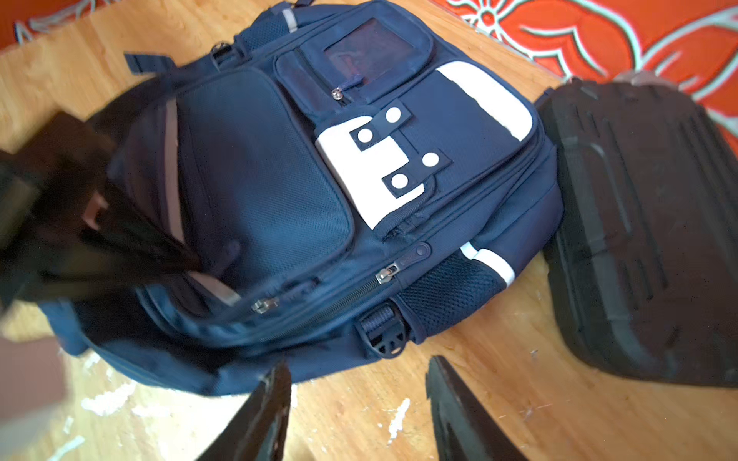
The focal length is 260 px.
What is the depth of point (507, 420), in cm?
20.6
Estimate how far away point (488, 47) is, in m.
0.380
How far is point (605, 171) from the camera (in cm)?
21.3
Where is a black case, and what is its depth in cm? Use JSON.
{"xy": [639, 239], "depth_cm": 18.9}
